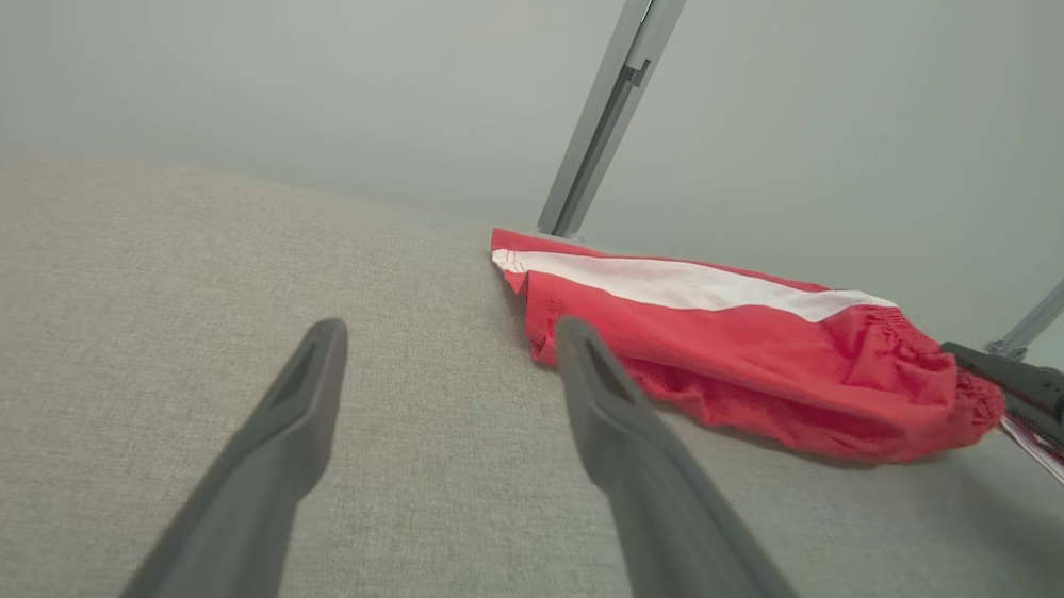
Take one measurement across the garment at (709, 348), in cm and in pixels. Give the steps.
Actual size ≈ 27.7 cm
Edges: (526, 314), (1004, 403)
Size in the image = √((1004 − 526)² + (403 − 314)²) = 486 px
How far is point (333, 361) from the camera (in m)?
0.10
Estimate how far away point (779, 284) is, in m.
0.41
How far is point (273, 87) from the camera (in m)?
0.62
